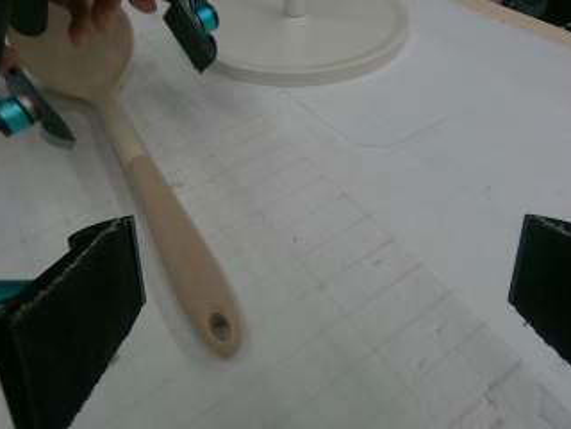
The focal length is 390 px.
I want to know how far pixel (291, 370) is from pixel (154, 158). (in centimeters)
16.3 centimeters
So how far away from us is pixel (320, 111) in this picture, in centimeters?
27.9 centimeters
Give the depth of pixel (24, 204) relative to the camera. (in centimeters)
23.1 centimeters
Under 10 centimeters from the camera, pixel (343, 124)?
no
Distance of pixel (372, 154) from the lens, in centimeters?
24.7 centimeters
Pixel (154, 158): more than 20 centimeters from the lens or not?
yes
